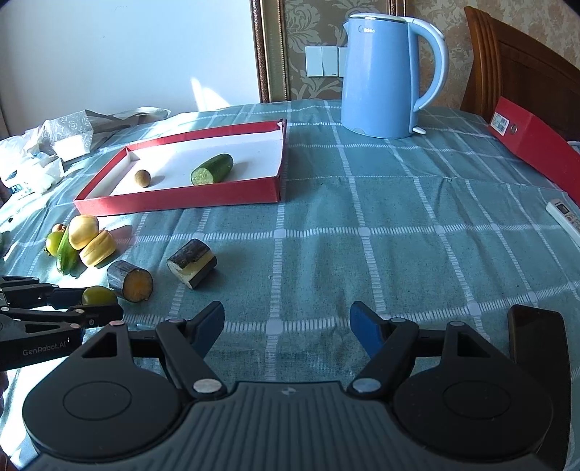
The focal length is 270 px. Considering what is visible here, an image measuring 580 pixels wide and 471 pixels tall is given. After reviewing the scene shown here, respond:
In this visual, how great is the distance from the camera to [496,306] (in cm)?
19.1

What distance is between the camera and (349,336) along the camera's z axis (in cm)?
19.1

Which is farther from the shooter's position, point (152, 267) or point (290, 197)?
point (290, 197)

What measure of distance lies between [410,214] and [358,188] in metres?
0.074

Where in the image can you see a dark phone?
(537, 348)

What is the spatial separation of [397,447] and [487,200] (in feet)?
1.252

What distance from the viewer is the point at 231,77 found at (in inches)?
27.51

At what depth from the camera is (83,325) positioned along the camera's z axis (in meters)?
0.141

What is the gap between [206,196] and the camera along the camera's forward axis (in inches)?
11.91

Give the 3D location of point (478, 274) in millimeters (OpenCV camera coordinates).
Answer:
(189, 33, 220)

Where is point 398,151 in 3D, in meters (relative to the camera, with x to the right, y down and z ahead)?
(0.180, -0.145, 0.399)

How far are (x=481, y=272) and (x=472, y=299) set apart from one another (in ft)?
0.127

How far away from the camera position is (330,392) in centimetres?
5.4

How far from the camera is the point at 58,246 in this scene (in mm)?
265

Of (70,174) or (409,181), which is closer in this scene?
(409,181)

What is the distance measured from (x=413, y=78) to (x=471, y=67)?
461 millimetres

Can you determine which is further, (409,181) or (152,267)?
(409,181)

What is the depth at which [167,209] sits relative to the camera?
1.050 feet
